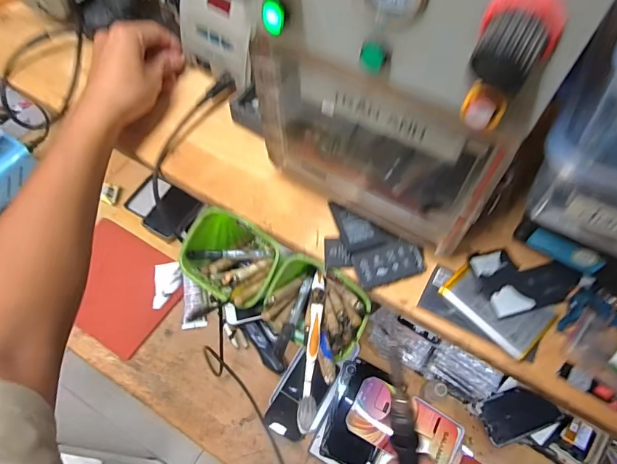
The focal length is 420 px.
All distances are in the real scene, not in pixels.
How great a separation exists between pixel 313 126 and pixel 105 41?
0.784ft

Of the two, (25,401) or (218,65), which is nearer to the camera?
(25,401)

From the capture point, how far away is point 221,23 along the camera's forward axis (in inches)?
18.54

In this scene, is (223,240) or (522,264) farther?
(223,240)

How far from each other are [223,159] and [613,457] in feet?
2.370

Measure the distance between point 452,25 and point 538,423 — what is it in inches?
24.80

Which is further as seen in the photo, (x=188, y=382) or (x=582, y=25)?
(x=188, y=382)

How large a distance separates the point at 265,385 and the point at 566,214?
584 millimetres

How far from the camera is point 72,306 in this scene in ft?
1.273

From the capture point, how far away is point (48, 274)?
1.201ft

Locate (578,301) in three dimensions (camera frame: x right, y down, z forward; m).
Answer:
(0.246, 0.064, 0.372)

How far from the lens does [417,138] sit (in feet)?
1.053

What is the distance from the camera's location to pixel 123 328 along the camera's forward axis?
0.900 metres

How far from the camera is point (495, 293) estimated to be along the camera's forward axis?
14.82 inches

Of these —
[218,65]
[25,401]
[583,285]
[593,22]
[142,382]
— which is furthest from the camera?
[142,382]

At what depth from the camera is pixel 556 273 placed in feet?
1.274

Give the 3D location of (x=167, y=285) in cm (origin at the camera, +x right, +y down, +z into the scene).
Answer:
(-26.3, 10.4, 80.2)

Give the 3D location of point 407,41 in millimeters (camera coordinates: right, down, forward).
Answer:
(56, -107, 241)

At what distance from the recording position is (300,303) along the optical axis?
454mm

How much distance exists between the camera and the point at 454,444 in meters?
0.651

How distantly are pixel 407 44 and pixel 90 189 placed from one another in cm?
32.4

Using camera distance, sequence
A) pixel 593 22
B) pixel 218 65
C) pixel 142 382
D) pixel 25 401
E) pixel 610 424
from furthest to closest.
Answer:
pixel 142 382 > pixel 218 65 > pixel 610 424 > pixel 25 401 > pixel 593 22

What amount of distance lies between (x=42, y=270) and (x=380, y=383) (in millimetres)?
524
